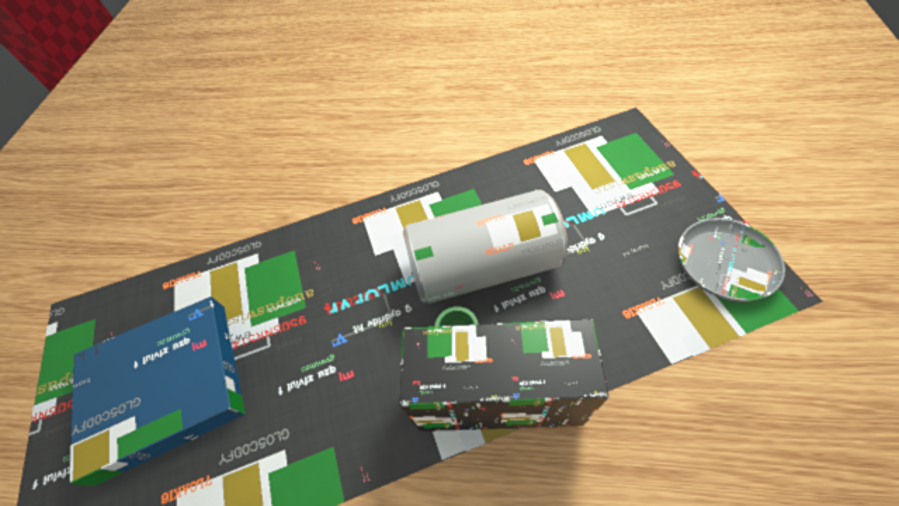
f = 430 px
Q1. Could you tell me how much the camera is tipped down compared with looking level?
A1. about 57°

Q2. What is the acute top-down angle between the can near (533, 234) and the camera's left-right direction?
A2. about 15°

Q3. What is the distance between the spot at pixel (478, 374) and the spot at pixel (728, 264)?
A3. about 25.1 cm

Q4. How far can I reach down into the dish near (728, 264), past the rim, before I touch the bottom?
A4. about 1.0 cm

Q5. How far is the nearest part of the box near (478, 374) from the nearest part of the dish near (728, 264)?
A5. about 12.0 cm

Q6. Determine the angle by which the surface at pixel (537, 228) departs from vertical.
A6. about 62°

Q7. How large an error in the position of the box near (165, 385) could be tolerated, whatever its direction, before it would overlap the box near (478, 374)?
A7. about 13.6 cm

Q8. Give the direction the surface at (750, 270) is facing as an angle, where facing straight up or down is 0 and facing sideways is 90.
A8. about 0°

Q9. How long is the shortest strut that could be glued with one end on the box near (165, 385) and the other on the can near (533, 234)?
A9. about 15.8 cm

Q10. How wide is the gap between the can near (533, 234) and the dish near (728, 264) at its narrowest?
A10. about 9.7 cm

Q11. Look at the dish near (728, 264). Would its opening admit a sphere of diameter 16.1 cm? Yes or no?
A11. no

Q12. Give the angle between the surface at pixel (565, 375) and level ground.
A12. about 0°

